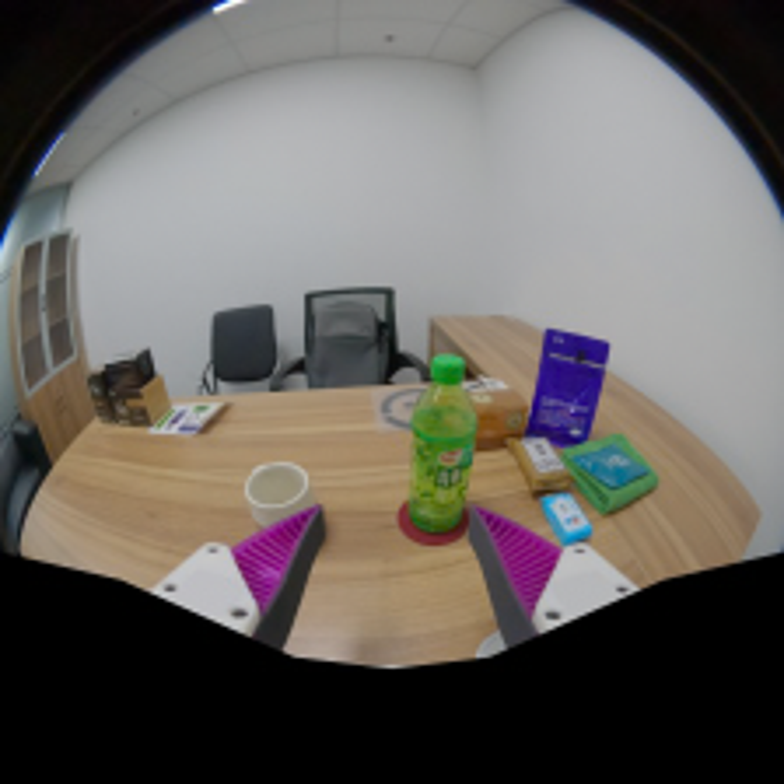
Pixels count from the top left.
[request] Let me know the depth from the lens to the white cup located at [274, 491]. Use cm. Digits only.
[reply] 33.9
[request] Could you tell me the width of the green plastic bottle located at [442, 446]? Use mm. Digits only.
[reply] 58
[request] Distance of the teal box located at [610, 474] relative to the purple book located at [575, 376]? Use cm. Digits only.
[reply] 17.4
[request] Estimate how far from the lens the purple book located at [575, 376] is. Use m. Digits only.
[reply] 0.442
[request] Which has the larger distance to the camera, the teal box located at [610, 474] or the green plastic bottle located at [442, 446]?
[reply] teal box
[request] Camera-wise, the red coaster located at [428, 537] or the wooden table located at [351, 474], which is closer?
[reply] red coaster
